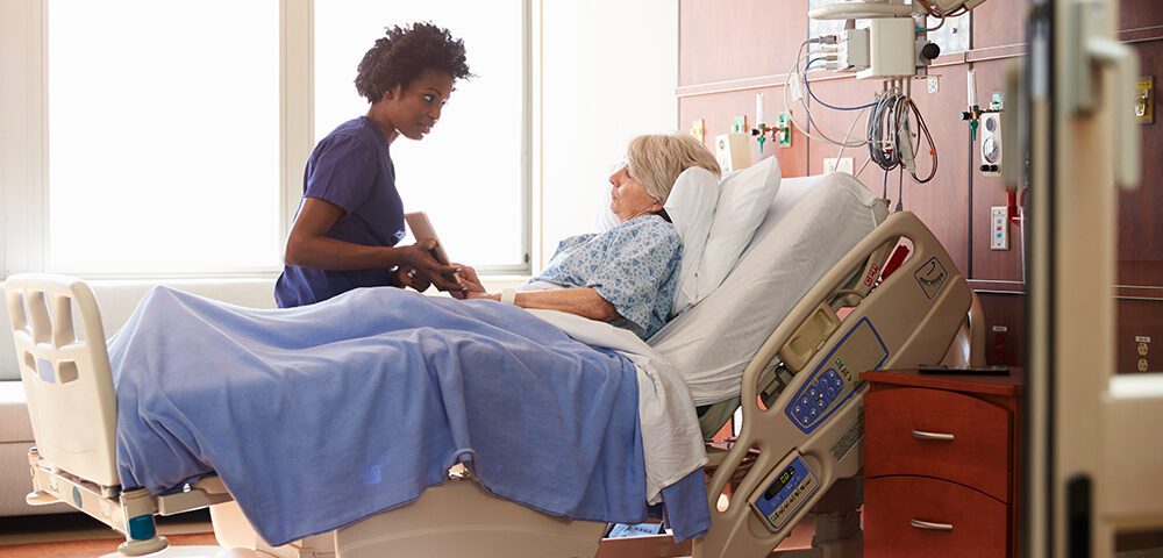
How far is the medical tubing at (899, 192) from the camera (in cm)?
345.9
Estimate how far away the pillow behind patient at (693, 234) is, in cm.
284.4
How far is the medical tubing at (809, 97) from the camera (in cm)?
371.8
